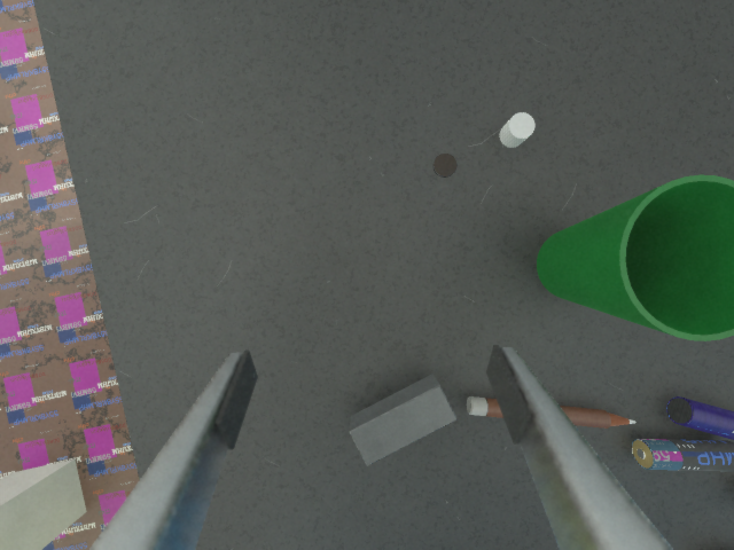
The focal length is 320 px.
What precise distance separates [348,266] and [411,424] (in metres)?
0.128

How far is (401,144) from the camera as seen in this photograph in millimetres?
260

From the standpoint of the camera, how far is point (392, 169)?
0.854 ft

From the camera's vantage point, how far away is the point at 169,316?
261 millimetres

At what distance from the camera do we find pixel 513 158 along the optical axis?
26.0 centimetres

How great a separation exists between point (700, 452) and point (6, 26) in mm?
2003

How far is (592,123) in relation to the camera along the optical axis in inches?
10.22

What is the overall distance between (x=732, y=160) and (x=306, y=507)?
0.443 metres

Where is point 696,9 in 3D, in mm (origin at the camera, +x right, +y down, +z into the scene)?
(266, -214, 259)

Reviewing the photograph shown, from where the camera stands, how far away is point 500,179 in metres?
0.260

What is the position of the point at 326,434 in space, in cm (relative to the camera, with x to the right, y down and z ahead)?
(-3.3, 13.0, 26.1)

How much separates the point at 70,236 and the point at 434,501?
141.7 centimetres

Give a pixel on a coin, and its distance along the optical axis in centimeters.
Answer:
(444, 165), 25.8 centimeters

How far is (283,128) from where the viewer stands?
26.1cm

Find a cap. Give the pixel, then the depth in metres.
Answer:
[517,130], 0.242 metres

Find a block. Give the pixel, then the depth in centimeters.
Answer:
[400, 419], 23.3 centimeters

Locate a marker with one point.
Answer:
[572,411]

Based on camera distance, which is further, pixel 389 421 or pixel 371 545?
pixel 371 545

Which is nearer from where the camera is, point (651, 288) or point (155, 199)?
point (651, 288)

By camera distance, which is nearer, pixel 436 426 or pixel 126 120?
pixel 436 426

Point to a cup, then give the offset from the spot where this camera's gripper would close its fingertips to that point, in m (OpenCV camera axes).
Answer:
(660, 259), offset (0.194, -0.042, 0.096)

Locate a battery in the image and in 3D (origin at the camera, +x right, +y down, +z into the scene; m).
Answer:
(684, 454), at (0.237, 0.134, 0.240)

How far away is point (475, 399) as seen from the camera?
25.1 centimetres
